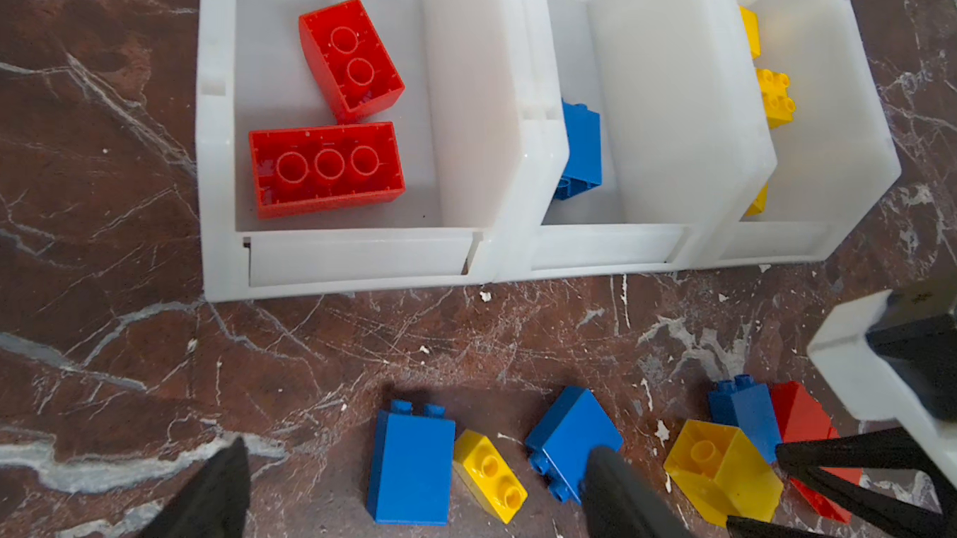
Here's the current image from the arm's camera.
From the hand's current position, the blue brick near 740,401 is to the right.
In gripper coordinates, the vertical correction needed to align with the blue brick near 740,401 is 5.1 inches down.
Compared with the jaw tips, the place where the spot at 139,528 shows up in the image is lower.
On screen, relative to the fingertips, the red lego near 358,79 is higher.
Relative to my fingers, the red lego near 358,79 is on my left.
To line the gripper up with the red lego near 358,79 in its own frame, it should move 1.0 inches left and 1.3 inches up.
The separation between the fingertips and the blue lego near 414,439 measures 4.5 inches.
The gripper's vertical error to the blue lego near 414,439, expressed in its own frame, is 3.4 inches down.
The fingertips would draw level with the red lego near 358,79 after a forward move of 6.6 inches.
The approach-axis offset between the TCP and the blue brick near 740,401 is 5.2 inches.
